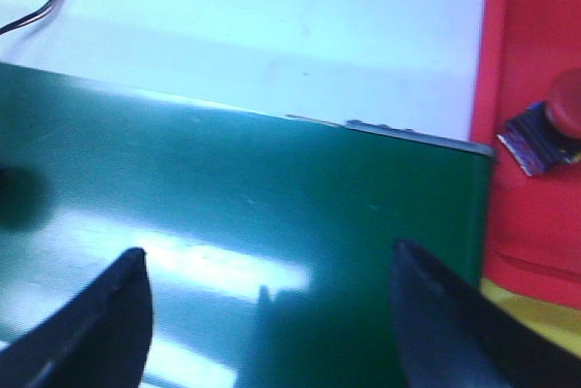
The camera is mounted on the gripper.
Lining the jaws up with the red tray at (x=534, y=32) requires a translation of 18.0 centimeters right and 1.9 centimeters up.
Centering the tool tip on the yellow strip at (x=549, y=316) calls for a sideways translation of 15.6 centimeters right.
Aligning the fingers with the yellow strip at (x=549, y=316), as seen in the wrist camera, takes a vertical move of 12.3 centimeters down.
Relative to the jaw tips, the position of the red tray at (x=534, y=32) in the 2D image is higher.
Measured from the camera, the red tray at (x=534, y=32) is 35.5 centimeters away.
